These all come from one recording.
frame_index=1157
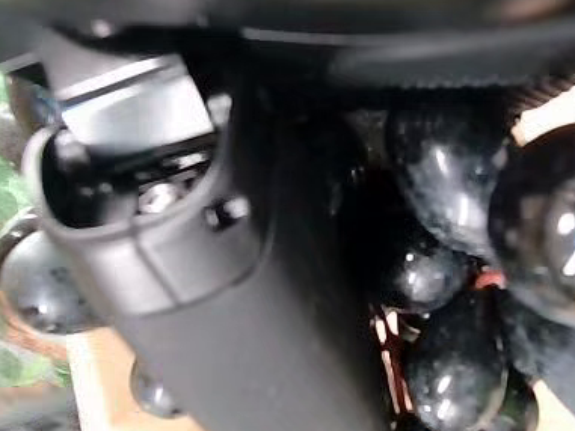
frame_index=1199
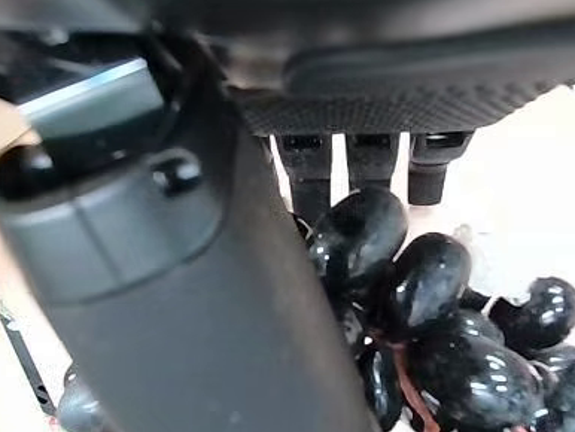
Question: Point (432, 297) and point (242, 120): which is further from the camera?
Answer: point (432, 297)

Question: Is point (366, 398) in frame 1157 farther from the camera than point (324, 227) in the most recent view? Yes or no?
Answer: no

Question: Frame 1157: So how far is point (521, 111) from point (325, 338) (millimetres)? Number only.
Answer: 49

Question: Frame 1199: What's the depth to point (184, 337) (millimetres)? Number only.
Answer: 60

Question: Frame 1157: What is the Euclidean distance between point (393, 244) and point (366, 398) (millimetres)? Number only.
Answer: 28

